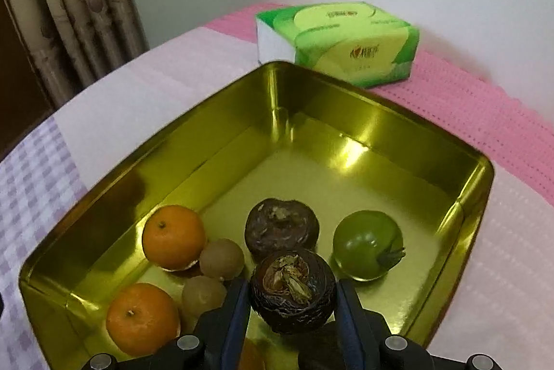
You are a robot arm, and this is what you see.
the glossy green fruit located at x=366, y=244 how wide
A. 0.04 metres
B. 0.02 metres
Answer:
A
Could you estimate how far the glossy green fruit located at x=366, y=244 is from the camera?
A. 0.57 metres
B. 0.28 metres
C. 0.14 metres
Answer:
C
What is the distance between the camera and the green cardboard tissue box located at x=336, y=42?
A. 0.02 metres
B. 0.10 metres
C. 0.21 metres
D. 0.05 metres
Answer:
C
